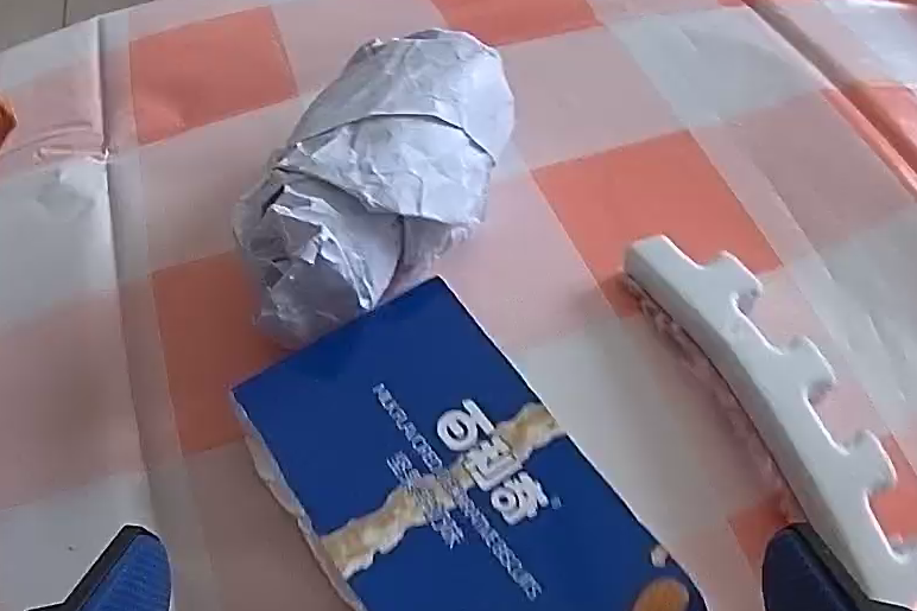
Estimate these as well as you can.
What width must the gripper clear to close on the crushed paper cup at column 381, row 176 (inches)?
1.8 in
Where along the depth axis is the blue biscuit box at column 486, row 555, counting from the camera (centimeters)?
13.4 cm
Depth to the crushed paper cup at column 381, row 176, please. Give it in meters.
0.152 m
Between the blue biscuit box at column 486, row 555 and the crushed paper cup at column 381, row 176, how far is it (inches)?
3.2 in
